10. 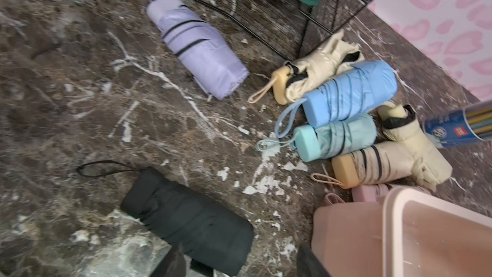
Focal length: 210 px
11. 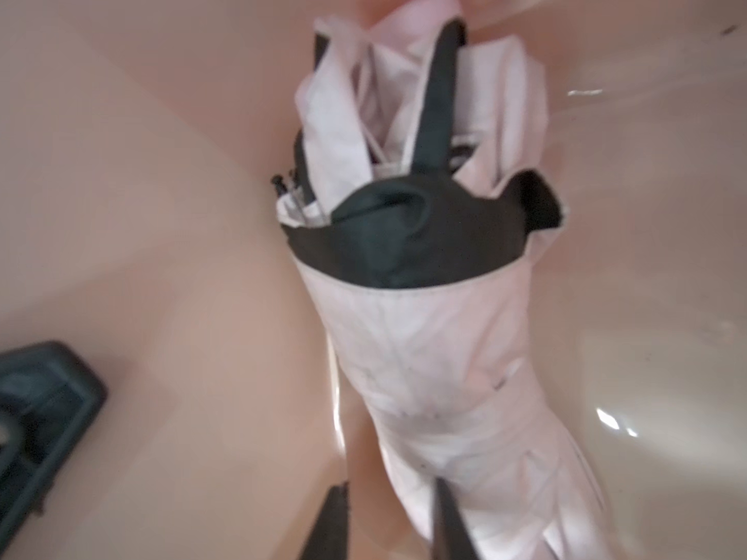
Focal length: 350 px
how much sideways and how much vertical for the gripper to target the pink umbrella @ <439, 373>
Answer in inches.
Right 0.5 in, then up 1.5 in.
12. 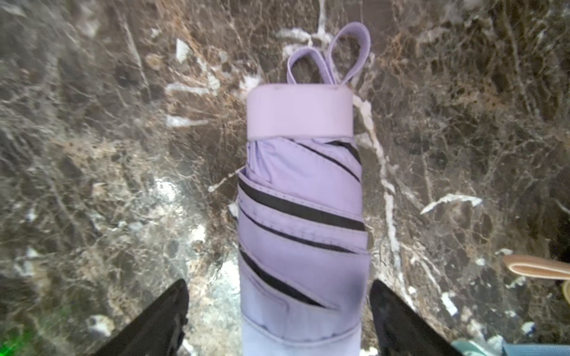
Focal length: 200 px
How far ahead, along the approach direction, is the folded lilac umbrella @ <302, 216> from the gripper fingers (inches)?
Approx. 0.4 in.
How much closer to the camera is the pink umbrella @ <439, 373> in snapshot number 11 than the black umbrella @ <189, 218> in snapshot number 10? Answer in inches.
6.4 in.
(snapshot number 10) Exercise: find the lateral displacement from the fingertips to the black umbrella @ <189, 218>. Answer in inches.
Left 2.3 in.
